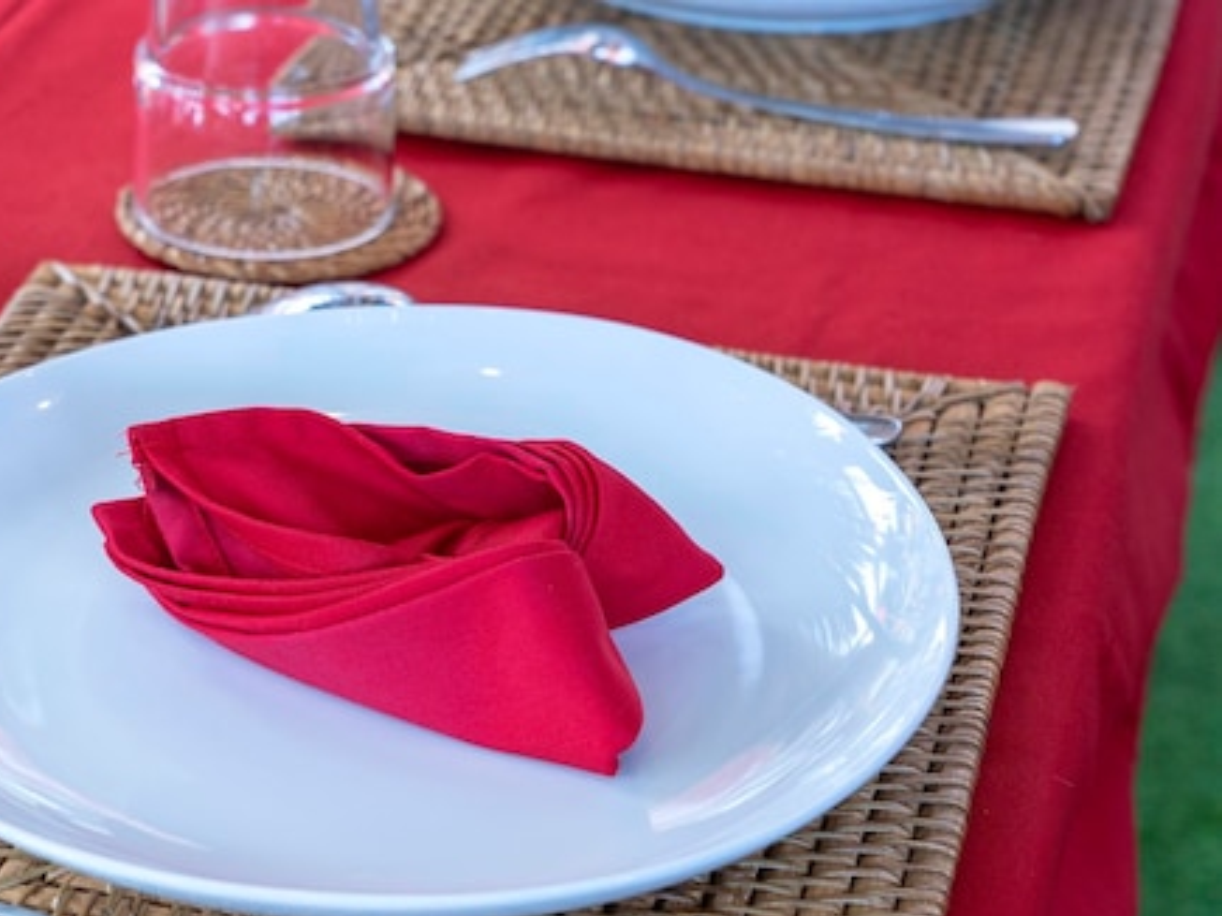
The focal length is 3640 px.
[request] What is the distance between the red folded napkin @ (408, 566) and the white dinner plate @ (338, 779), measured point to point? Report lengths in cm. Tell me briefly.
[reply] Around 6.0 cm.
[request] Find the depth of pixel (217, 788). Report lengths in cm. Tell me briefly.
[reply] Its depth is about 80.8 cm.
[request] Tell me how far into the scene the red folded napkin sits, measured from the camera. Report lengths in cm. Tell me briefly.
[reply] That's 84.3 cm.
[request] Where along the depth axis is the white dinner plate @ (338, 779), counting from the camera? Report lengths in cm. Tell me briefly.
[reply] Depth: 80.9 cm.
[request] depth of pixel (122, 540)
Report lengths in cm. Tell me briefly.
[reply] It's 86.3 cm away.
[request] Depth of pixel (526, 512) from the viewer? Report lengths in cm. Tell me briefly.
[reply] Pixel (526, 512) sits about 86.2 cm away.
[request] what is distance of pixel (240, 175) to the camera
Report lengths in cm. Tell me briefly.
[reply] Pixel (240, 175) sits about 117.1 cm away.
